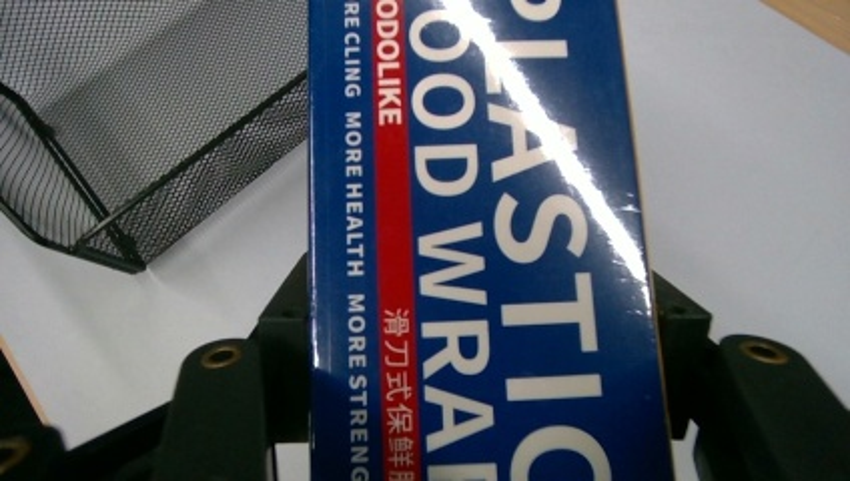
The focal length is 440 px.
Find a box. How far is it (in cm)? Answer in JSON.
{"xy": [482, 241], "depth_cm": 7.2}
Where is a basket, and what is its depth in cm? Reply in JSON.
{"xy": [141, 129], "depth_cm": 29.6}
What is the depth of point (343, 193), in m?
0.07
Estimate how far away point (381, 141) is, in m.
0.07
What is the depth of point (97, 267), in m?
0.27
